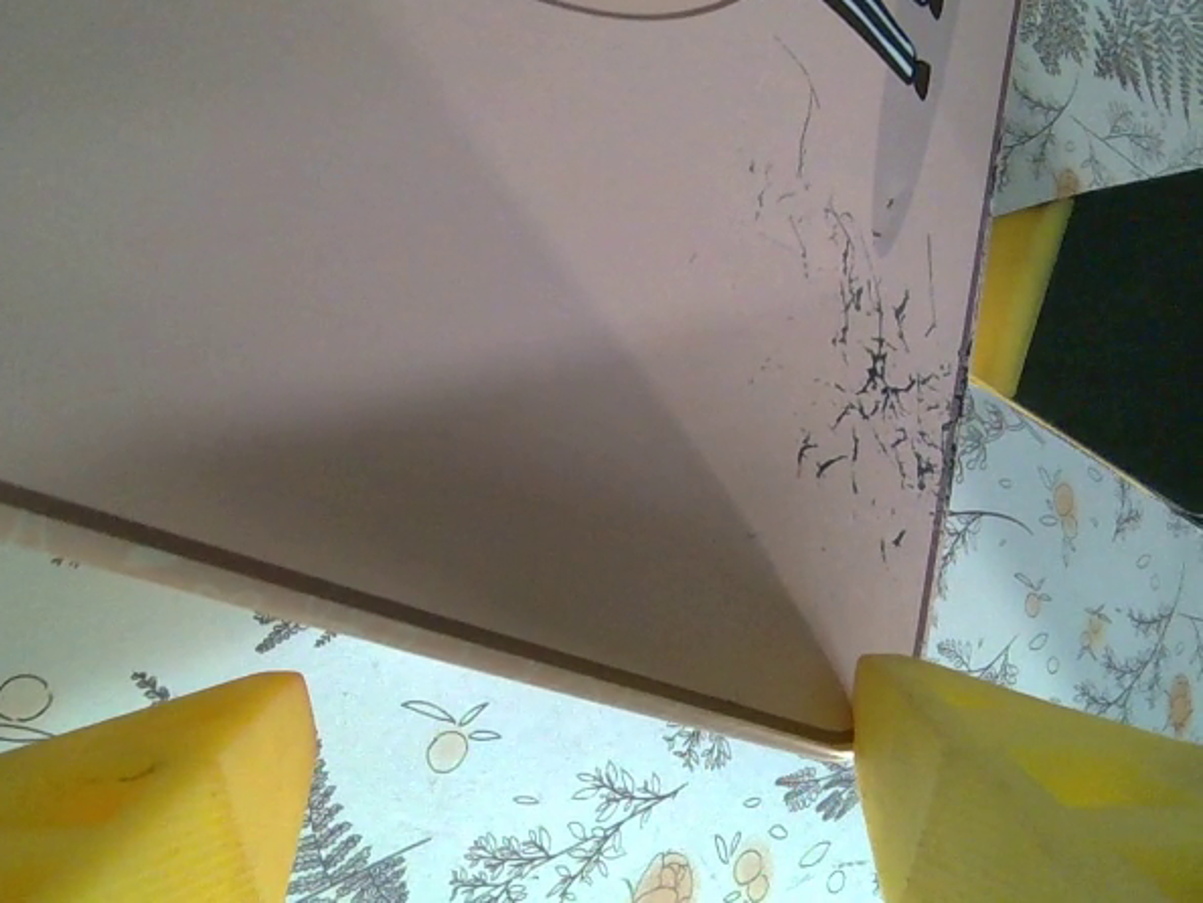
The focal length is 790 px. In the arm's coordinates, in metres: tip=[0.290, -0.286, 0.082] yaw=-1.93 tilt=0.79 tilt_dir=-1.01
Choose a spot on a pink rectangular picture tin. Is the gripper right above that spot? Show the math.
Pink rectangular picture tin: pixel (416, 298)
Where the gripper would land: (577, 706)
Offset right in the picture ≈ -0.026 m
Offset up in the picture ≈ 0.043 m
Picture right, in the arm's axes = (cos(yaw), sin(yaw)) = (cos(-1.93), sin(-1.93)) = (-0.352, -0.936)
Picture up, in the arm's axes = (-sin(yaw), cos(yaw)) = (0.936, -0.352)
Move = offset right × picture right + offset up × picture up = -0.026 × (-0.352, -0.936) + 0.043 × (0.936, -0.352) = (0.049, 0.009) m
Goal = tip + move = (0.290, -0.286) + (0.049, 0.009) = (0.339, -0.277) m
Distance to move = √(0.049² + 0.009²) = 0.050 m
Lined up (within 0.02 m)? 0.050 ≥ 0.02, so no
